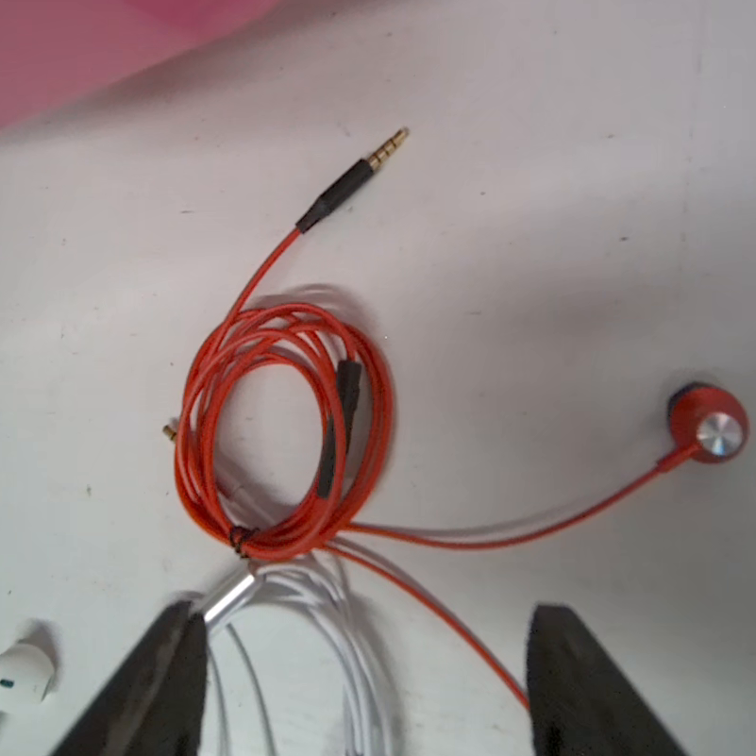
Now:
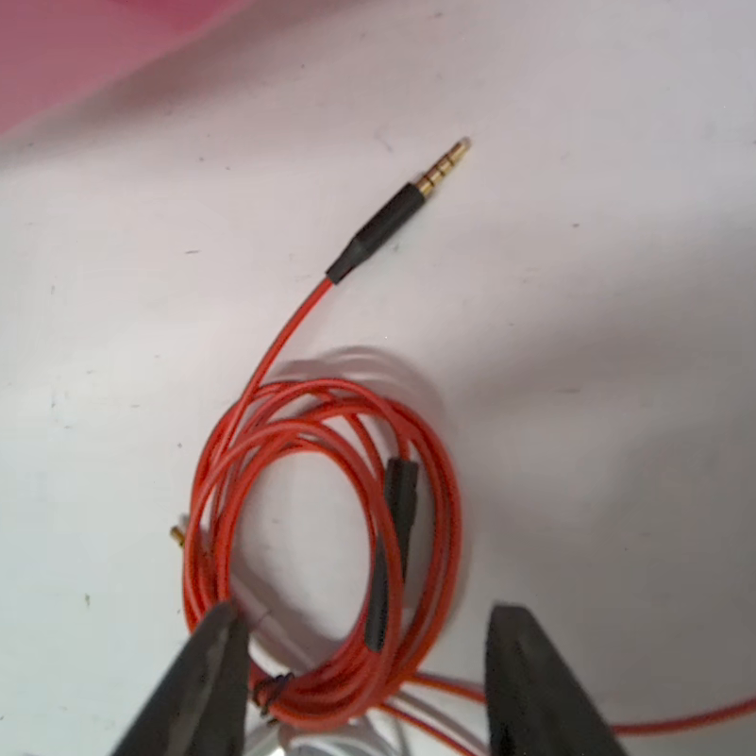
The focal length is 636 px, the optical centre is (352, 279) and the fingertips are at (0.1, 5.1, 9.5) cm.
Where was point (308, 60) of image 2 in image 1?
[286, 64]
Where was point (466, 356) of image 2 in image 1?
[399, 289]
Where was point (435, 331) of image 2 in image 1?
[377, 271]
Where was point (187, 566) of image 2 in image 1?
[178, 456]
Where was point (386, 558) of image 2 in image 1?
[335, 438]
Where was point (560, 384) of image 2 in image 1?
[467, 308]
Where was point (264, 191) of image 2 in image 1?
[247, 164]
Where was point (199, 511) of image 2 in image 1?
[188, 413]
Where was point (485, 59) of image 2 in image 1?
[422, 69]
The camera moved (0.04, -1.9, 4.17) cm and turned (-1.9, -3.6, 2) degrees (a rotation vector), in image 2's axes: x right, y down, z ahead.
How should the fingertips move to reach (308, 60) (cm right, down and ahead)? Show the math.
In image 1: (286, 64)
Lens distortion: small, but non-square pixels can throw off triangulation
Depth by eye ≈ 16.0 cm
Right of the camera ≈ -1.1 cm
Down from the camera ≈ -5.1 cm
From the fingertips = (right, down, depth) − fingertips = (-1.1, -5.1, 16.0) − (0.1, 5.1, 9.5) = (-1.2, -10.2, 6.5) cm
Between the fingers? no
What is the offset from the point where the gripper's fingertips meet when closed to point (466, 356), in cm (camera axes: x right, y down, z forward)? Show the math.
In image 1: (399, 289)
Lens distortion: small
With the camera's turn undone = (399, 289) rotated by (1.9, 3.6, -2) degrees = (439, 266)
Shift in y = 266 − 356 = -90 px
Pixels from centre = 266 − 279 = -13 px
Depth = (focal length × move down − pixels from centre × move ahead) ÷ shift = (636 × (-1.9) − (-13) × 4.17) ÷ (-90) = (-1208.4 − (-54.21)) ÷ (-90) = -1154.19 ÷ (-90) = 12.8 cm
Right of the camera ≈ 2.3 cm
Down from the camera ≈ 1.4 cm
From the fingertips = (right, down, depth) − fingertips = (2.3, 1.4, 12.8) − (0.1, 5.1, 9.5) = (2.2, -3.7, 3.3) cm
Between the fingers? no
